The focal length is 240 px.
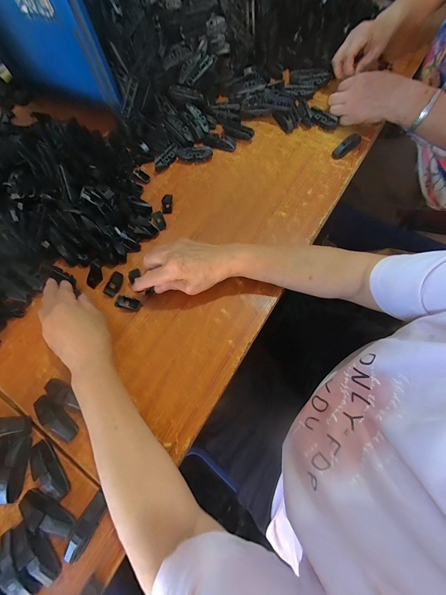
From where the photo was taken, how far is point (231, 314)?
374 millimetres

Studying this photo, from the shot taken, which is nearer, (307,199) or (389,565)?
(389,565)

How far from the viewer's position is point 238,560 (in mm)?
199

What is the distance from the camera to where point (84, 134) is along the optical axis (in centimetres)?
49.6

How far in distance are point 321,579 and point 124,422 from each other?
0.717 feet

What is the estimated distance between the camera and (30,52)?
509mm

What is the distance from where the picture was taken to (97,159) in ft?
1.517

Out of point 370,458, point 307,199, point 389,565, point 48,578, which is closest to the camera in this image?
point 389,565

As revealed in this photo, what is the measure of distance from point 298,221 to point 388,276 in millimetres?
186

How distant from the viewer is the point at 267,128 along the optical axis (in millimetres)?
529

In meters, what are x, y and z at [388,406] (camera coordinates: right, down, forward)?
(0.167, 0.110, 0.243)

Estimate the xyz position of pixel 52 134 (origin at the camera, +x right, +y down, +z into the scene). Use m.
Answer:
(-0.331, -0.315, 0.465)

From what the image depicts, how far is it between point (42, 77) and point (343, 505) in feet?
3.077

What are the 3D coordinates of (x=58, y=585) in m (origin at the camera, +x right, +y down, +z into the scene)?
(-0.187, 0.327, 0.272)

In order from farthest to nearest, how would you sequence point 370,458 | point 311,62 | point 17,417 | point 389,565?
point 311,62, point 17,417, point 370,458, point 389,565

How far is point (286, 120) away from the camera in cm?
51.5

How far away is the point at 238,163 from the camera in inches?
19.42

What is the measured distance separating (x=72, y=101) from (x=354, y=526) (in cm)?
92.0

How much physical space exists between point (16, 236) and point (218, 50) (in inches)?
22.12

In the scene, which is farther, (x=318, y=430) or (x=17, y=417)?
(x=17, y=417)

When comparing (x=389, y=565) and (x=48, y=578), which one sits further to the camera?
(x=48, y=578)

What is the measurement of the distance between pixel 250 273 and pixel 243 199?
184 mm

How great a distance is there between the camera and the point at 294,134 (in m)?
0.517
